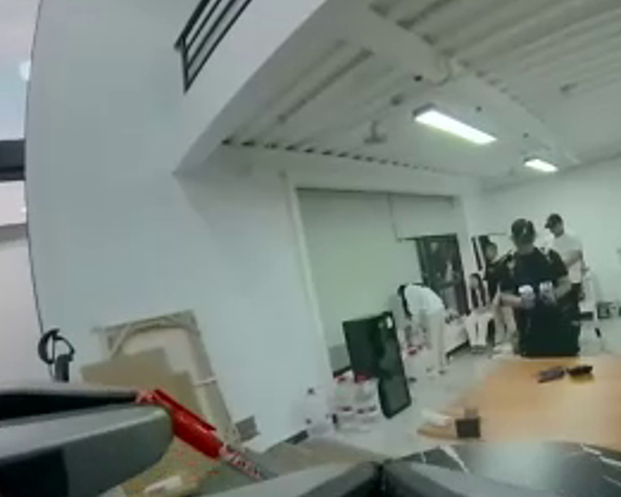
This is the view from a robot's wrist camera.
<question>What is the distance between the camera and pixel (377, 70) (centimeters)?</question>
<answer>251.7</answer>
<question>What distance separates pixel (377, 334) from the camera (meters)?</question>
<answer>3.508</answer>
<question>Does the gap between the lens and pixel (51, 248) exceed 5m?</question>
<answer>No</answer>
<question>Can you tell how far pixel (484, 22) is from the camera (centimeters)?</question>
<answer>197.8</answer>
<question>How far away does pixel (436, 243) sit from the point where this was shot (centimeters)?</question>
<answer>539.7</answer>
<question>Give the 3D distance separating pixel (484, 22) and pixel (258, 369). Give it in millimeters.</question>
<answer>3289</answer>
